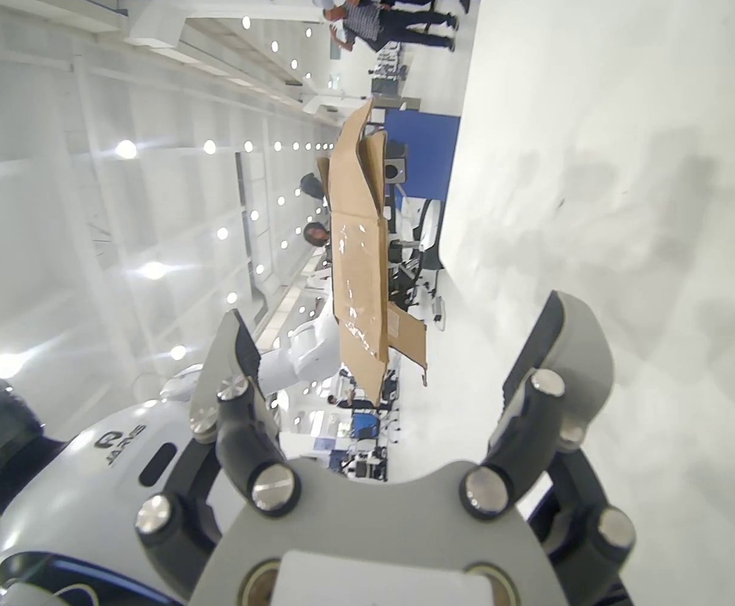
1. Estimate depth: the point at <303, 34>. Measure in metres.
5.643 m
2. Guess how far the point at <551, 438> is from the lens. Measure in metres.
0.064 m
3. Along the viewing direction, how far away is the point at <174, 66> (metres)?
4.268 m
4. Along the viewing direction, how far away is the point at <143, 274> (metres)?
4.405 m
